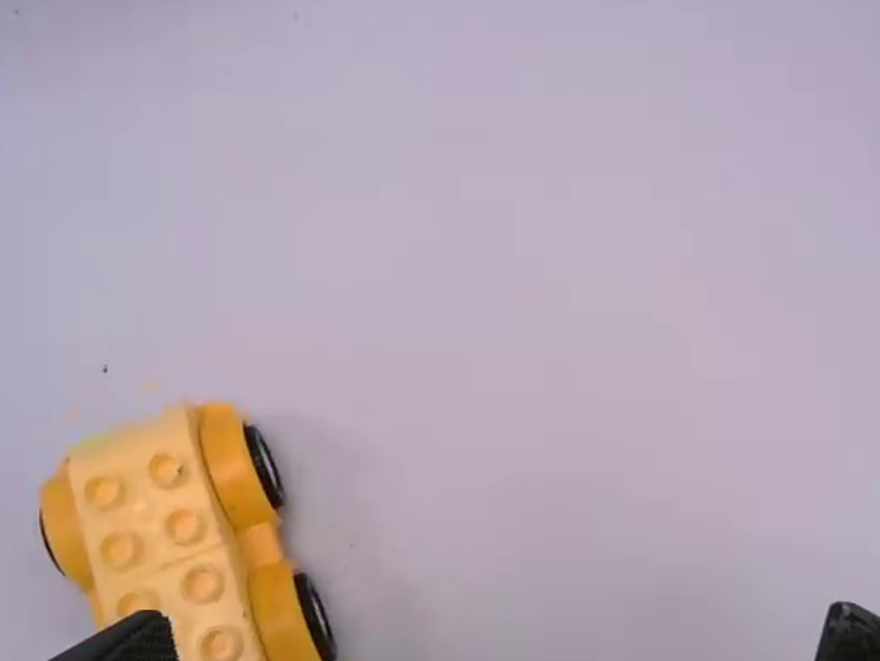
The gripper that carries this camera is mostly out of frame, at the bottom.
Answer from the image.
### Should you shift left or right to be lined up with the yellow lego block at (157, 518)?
Left, that's it.

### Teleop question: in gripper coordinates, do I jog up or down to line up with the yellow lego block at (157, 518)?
Go down.

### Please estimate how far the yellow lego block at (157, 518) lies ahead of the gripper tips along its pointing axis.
Still 7 centimetres.

